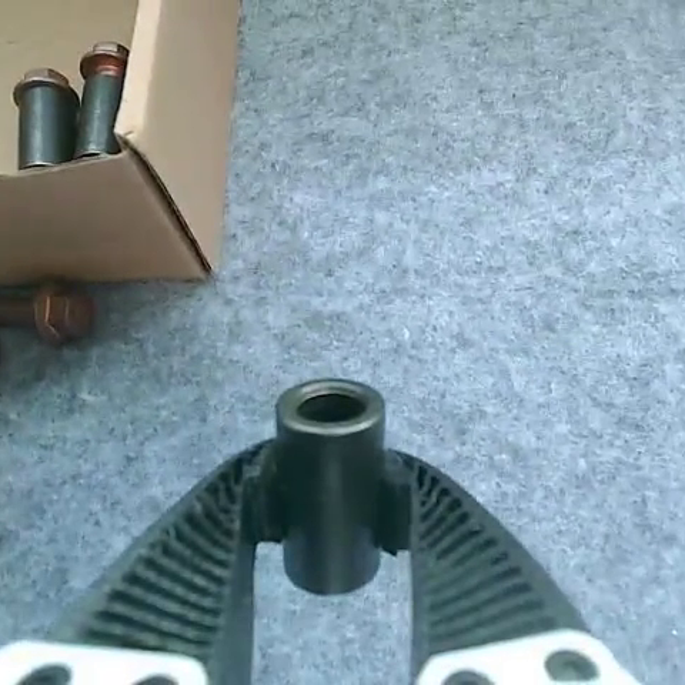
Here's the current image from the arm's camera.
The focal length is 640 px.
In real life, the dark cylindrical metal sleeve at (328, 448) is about 39 mm long.
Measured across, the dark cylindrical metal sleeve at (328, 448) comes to 17 mm.
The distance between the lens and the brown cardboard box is 170 mm.
